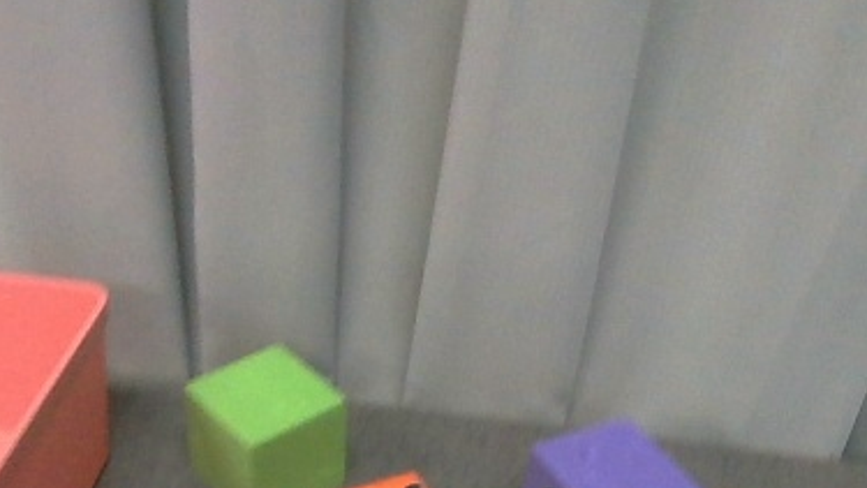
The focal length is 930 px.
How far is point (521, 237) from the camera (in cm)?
48.6
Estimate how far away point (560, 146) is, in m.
0.46
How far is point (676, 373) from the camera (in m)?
0.53
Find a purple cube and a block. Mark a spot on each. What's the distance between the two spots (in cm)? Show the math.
Purple cube: pixel (616, 477), depth: about 44.1 cm
Block: pixel (267, 424), depth: about 46.0 cm
Difference in the image plane: about 17.1 cm
Depth difference = 46.0 - 44.1 = 1.9 cm
Distance = sqrt(difference in the image plane^2 + depth difference^2) = sqrt(17.1^2 + 1.9^2) = 17.2 cm
